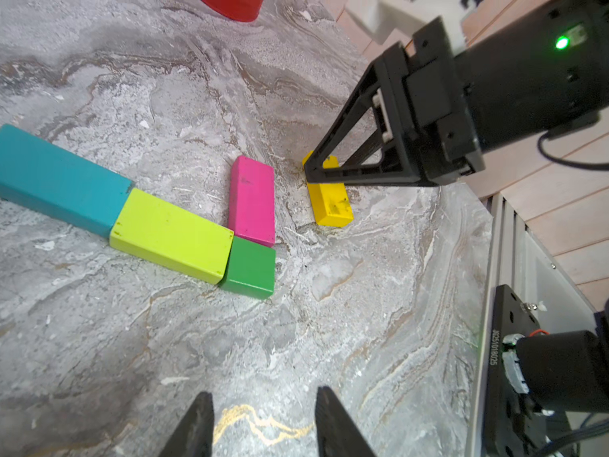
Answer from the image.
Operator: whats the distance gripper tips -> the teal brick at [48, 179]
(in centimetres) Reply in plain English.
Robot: The teal brick at [48, 179] lies roughly 13.1 centimetres from the fingertips.
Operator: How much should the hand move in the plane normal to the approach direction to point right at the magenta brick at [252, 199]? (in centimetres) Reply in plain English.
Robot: The in-plane displacement from the gripper axis to the magenta brick at [252, 199] amounts to 0.8 centimetres left and 3.3 centimetres up.
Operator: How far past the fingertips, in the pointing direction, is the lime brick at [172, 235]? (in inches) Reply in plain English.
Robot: The approach-axis offset between the TCP and the lime brick at [172, 235] is 2.6 inches.
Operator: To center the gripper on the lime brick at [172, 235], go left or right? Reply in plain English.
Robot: To bring the tool in line with the lime brick at [172, 235], nudge it left.
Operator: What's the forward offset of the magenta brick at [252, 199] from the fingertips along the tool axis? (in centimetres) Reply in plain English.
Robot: Along the tool axis, the magenta brick at [252, 199] sits beyond the tool tip by 11.0 centimetres.
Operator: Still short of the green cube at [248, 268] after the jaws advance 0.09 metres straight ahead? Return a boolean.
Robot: false
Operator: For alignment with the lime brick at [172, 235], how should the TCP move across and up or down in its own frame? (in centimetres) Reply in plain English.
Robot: The alignment correction needed for the lime brick at [172, 235] in the tool frame is 4.9 centimetres left and 2.8 centimetres up.
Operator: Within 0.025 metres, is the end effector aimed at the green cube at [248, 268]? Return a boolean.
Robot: true
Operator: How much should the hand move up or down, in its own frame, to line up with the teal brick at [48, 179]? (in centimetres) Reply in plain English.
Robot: In the gripper's frame, the vertical correction needed to align with the teal brick at [48, 179] is 5.8 centimetres up.
